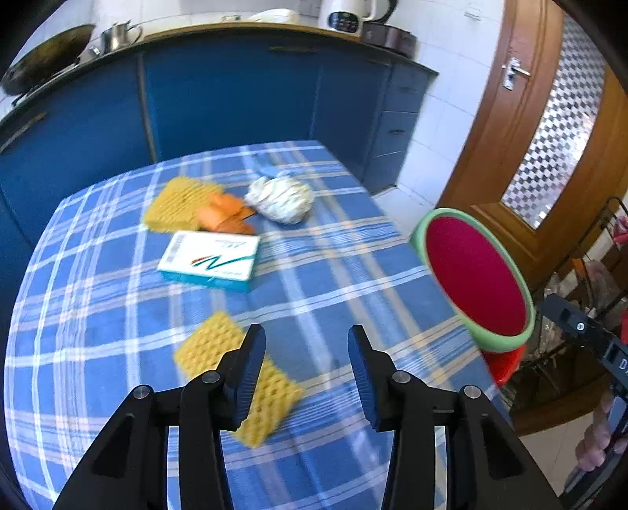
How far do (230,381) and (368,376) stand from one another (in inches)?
1.96

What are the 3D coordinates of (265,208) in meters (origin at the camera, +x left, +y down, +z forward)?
(0.046, -0.063, 0.249)

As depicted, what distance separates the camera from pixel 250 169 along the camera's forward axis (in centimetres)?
34.0

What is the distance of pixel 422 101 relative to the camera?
3.072 feet

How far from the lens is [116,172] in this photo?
36.8 cm

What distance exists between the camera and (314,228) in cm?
26.6

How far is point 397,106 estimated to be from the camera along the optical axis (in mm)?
852

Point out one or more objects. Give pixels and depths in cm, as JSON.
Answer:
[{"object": "yellow sponge", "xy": [268, 399], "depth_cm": 14.0}, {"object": "table", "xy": [334, 274], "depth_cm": 22.9}, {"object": "white box", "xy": [209, 260], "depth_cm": 20.0}]

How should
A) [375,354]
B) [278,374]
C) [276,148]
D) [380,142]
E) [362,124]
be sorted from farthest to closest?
[380,142] → [362,124] → [276,148] → [278,374] → [375,354]

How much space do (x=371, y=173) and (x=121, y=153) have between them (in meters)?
1.068

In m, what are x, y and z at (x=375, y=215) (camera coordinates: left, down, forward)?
(-0.086, -0.067, 0.297)

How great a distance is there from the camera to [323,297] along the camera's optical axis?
0.212 m

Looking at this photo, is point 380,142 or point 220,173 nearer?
point 220,173

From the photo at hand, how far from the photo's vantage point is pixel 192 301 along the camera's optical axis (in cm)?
19.2

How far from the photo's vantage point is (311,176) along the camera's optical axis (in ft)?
1.115

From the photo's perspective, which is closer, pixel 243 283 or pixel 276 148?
pixel 243 283

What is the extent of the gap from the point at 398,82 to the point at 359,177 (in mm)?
496

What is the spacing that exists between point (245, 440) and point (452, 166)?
4.580 feet
